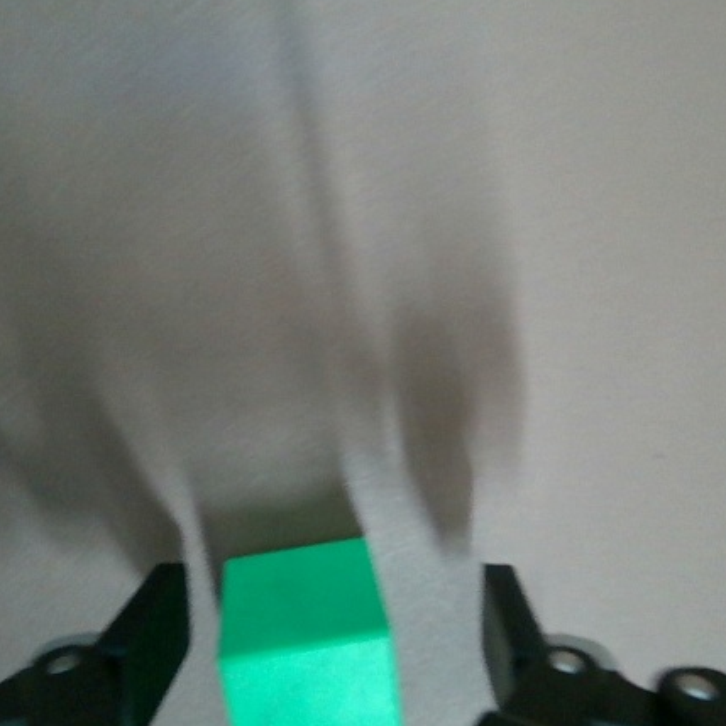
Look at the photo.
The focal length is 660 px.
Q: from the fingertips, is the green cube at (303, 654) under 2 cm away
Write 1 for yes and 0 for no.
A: 0
